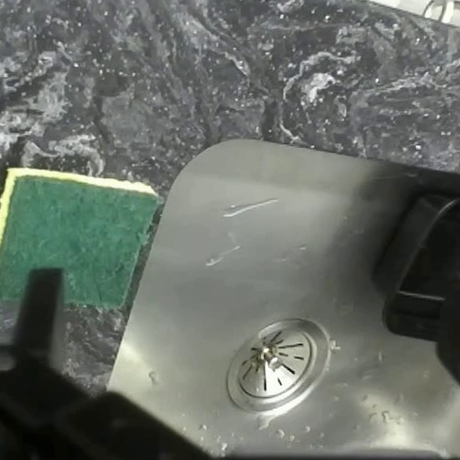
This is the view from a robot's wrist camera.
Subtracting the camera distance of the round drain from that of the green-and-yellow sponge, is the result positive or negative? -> negative
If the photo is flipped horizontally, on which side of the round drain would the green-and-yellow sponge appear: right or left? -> right
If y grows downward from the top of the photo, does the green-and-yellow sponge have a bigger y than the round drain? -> no
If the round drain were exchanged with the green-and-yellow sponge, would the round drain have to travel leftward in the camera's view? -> yes
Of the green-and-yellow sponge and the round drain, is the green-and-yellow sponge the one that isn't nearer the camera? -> no
